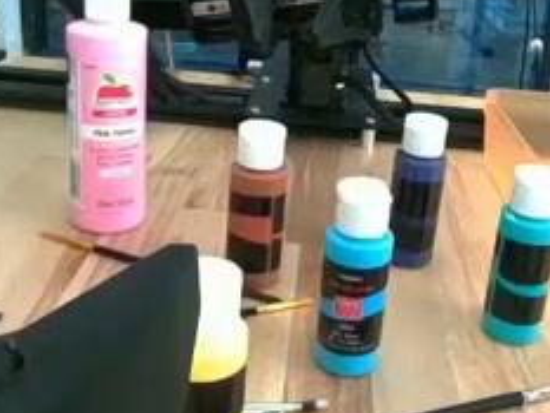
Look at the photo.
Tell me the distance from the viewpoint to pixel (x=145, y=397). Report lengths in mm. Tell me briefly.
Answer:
From the viewpoint of this photo, pixel (x=145, y=397) is 87 millimetres away.
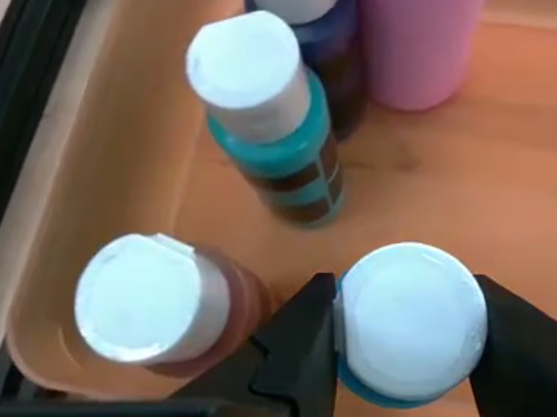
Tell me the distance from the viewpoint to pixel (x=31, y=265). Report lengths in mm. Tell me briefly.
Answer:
From the viewpoint of this photo, pixel (x=31, y=265) is 161 millimetres away.
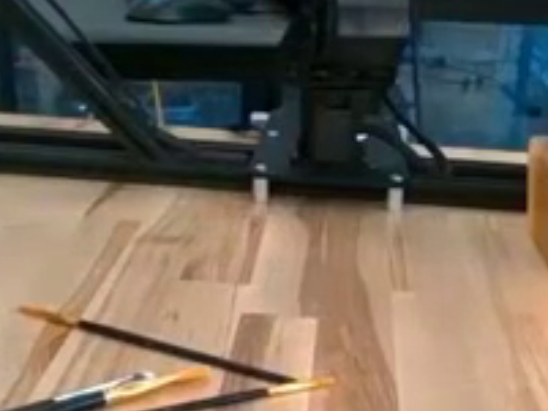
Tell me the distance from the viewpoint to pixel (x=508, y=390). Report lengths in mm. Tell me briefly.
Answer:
From the viewpoint of this photo, pixel (x=508, y=390) is 441 millimetres away.
